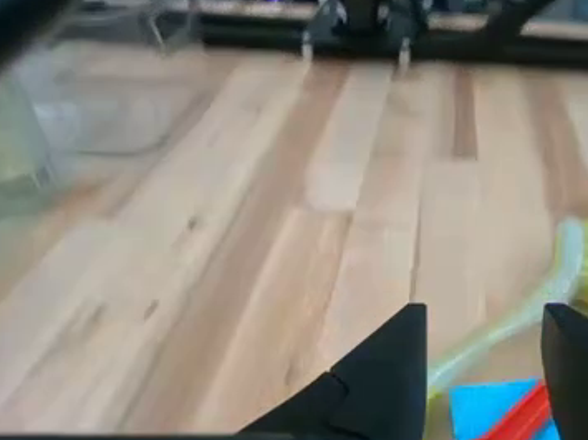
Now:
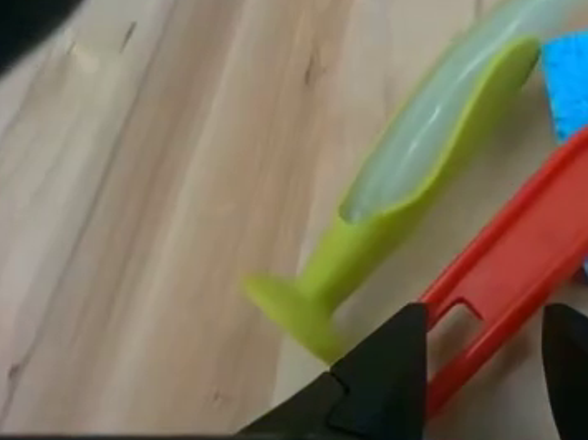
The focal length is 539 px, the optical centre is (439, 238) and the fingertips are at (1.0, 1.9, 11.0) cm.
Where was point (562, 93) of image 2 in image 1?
[460, 420]
